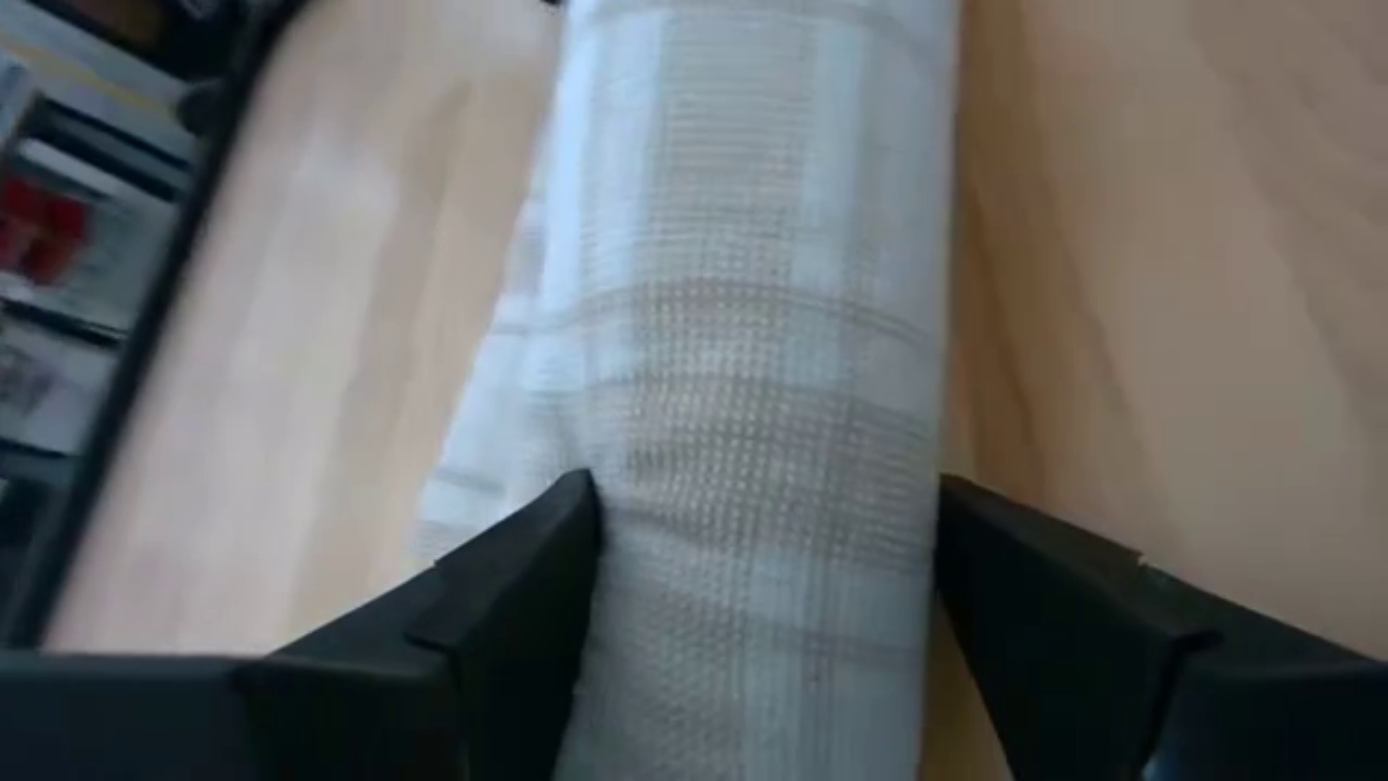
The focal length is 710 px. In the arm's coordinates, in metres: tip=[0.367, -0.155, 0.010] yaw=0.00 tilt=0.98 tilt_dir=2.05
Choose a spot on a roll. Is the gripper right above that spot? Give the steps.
Roll: pixel (747, 372)
Where the gripper would land: (765, 520)
Error right in the image ≈ 0.009 m, ignoring height (the point only appears left of the landing spot because of the viewpoint)
Error up in the image ≈ 0.015 m
Image right, in the arm's axes = (cos(yaw), sin(yaw)) = (cos(0.00), sin(0.00)) = (1.000, 0.000)
Image up, in the arm's axes = (-sin(yaw), cos(yaw)) = (0.000, 1.000)
Move = error right × image right + error up × image up = 0.009 × (1.000, 0.000) + 0.015 × (0.000, 1.000) = (0.009, 0.015) m
Goal = tip + move = (0.367, -0.155) + (0.009, 0.015) = (0.376, -0.140) m
Distance to move = √(0.009² + 0.015²) = 0.017 m
Lined up (within 0.02 m)? 0.017 < 0.02, so yes
